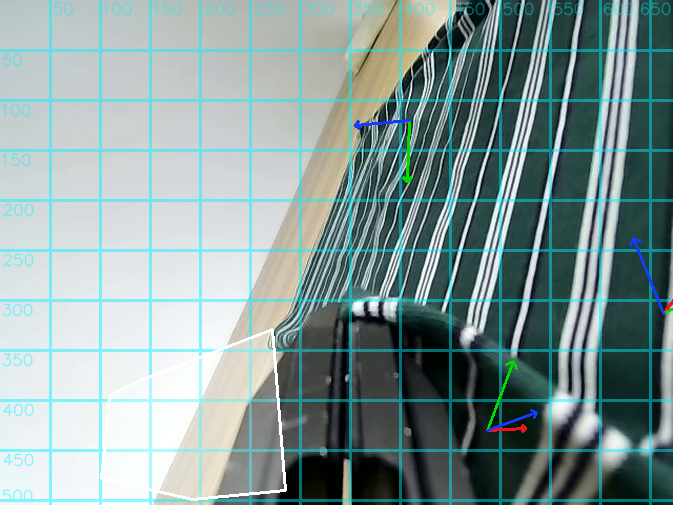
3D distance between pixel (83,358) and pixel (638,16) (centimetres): 69.8
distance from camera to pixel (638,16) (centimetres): 11.3
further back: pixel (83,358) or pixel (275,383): pixel (83,358)
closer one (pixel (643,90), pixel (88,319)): pixel (643,90)
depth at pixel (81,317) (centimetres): 51.3
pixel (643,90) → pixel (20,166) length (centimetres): 72.1
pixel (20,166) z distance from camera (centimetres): 49.0
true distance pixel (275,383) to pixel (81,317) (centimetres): 61.3
